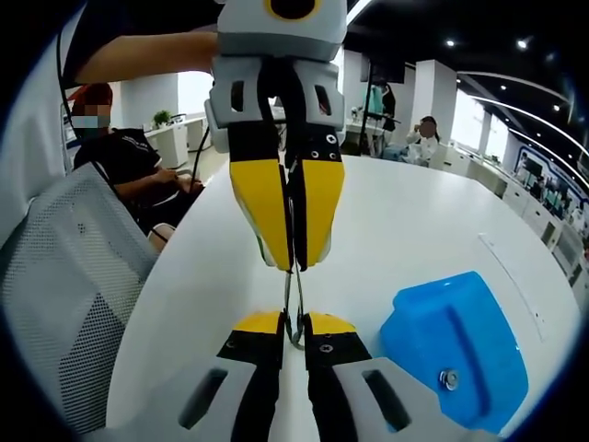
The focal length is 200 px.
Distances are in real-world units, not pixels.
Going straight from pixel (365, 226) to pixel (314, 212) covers 0.23 m.
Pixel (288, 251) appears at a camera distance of 0.08 m.
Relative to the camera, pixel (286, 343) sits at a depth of 0.14 m.
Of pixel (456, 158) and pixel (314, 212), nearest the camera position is pixel (314, 212).
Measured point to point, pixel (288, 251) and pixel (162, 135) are 3.36 m apart.
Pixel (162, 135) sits 2.28 m from the camera.
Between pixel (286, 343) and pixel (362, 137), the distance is 1.93 m.
